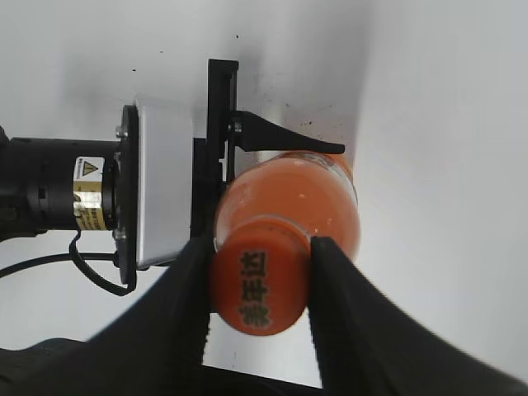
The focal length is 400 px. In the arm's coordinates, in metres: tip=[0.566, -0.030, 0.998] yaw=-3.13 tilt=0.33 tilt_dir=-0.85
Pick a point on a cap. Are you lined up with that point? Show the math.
Cap: pixel (257, 285)
Where the gripper would land: (262, 268)
Offset right in the picture: about 0.002 m
Offset up in the picture: about 0.002 m
Picture right, in the arm's axes = (cos(yaw), sin(yaw)) = (cos(-3.13), sin(-3.13)) = (-1.000, -0.012)
Picture up, in the arm's axes = (-sin(yaw), cos(yaw)) = (0.012, -1.000)
Move = offset right * picture right + offset up * picture up = 0.002 * (-1.000, -0.012) + 0.002 * (0.012, -1.000) = (-0.002, -0.002) m
Goal = tip + move = (0.566, -0.030) + (-0.002, -0.002) = (0.564, -0.032) m
Length of the move = sqrt((-0.002)^2 + (-0.002)^2) = 0.003 m
Lined up (within 0.02 m)? 0.003 < 0.02, so yes
